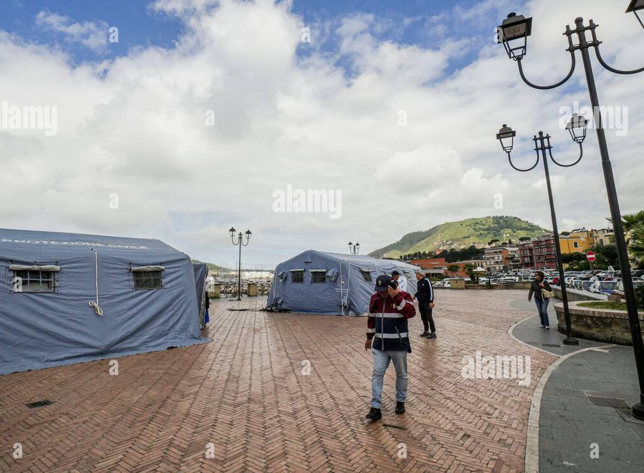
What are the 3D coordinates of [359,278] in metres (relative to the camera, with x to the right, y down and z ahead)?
(1.73, 2.01, 15.56)

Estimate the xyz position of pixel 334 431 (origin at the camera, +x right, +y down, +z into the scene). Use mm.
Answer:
(131, 2334, 3946)

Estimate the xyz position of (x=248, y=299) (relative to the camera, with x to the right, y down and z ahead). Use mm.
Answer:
(-5614, 4830, 24619)

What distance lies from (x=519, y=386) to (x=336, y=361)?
342 cm

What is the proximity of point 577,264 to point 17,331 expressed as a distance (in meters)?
77.7

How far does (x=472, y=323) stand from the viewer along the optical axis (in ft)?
40.1

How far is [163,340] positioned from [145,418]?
189 inches

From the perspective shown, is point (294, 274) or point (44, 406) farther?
point (294, 274)

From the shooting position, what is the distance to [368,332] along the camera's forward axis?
14.6ft

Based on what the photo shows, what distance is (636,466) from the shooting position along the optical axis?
3.16 metres

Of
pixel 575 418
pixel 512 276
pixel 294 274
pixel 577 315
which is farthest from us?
pixel 512 276

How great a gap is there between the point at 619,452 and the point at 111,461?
5.08 meters

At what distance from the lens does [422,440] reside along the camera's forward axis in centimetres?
376

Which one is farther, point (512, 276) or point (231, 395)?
point (512, 276)

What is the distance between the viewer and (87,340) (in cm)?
744

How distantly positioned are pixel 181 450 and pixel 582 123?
9.87 m

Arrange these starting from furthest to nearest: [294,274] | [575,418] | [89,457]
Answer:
[294,274]
[575,418]
[89,457]

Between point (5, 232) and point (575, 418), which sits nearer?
point (575, 418)

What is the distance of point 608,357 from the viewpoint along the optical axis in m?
7.03

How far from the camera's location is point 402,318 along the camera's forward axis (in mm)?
4388

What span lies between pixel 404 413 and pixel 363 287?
11.0 meters

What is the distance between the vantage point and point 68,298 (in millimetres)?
7355

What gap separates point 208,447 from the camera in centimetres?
354
